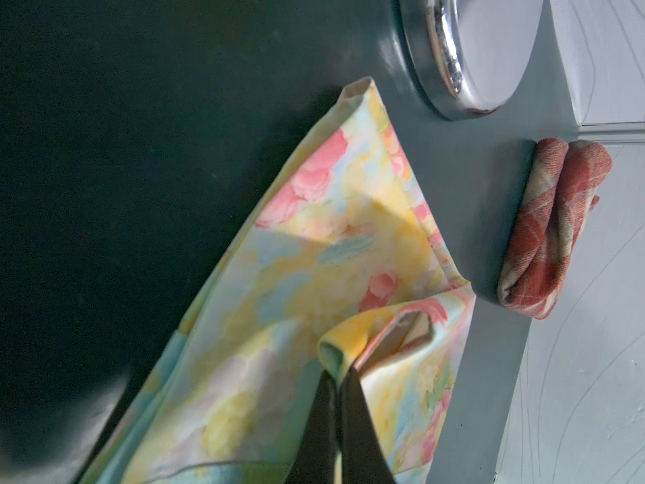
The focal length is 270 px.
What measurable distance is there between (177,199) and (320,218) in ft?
0.156

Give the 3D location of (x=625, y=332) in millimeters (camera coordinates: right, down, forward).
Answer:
(540, 152, 456)

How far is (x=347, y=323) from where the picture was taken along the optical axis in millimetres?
103

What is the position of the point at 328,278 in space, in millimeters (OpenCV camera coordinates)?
(3, 14, 110)

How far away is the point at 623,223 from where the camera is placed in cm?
46.2

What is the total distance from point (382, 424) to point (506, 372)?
45.8 centimetres

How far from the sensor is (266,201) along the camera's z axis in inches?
3.62

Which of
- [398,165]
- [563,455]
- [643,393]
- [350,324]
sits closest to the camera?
[350,324]

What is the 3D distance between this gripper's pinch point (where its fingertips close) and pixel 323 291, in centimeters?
3.3

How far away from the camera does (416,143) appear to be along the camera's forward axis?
0.498ft

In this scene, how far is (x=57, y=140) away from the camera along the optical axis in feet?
0.209

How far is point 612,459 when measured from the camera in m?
0.464

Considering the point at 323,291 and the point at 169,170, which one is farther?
the point at 323,291

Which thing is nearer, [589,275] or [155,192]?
[155,192]

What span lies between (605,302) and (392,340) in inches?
24.19

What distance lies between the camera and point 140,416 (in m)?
0.083

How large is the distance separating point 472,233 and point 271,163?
8.08 inches

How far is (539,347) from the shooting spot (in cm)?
53.6

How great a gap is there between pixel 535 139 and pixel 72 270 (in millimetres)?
411

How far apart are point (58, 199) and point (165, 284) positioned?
1.25 inches

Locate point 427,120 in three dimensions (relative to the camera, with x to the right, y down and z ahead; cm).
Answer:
(6.2, -6.7, 15.4)

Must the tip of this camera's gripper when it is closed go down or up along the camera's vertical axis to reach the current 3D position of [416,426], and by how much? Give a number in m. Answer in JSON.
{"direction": "down", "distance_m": 0.044}

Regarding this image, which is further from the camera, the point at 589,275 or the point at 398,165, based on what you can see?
the point at 589,275

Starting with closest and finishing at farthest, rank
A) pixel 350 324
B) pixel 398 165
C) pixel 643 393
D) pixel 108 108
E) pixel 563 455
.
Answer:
pixel 108 108 < pixel 350 324 < pixel 398 165 < pixel 643 393 < pixel 563 455

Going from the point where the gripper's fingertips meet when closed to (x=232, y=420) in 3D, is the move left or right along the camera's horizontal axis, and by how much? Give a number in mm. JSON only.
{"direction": "left", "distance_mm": 35}

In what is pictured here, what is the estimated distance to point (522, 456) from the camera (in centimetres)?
55.4

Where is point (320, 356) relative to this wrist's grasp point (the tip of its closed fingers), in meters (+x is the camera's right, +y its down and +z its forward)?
(-0.006, -0.010, 0.002)
